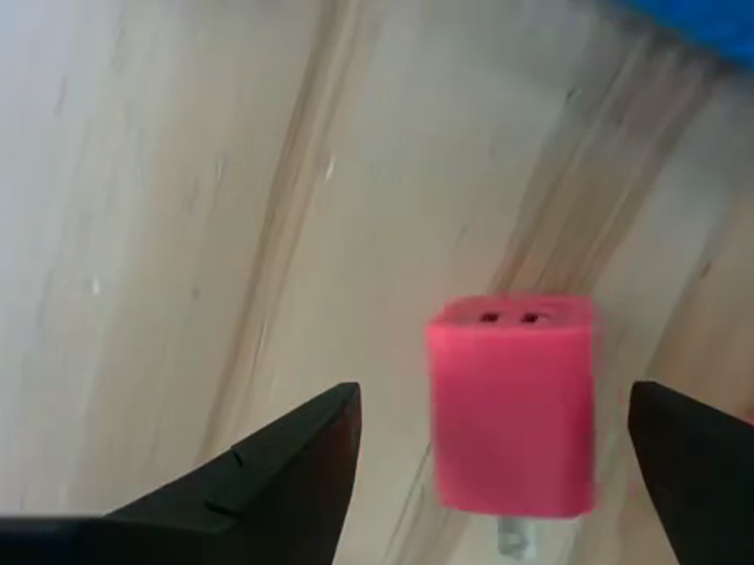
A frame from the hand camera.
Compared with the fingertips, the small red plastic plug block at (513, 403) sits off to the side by 0.2 cm right.
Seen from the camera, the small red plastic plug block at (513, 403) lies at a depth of 10.4 cm.
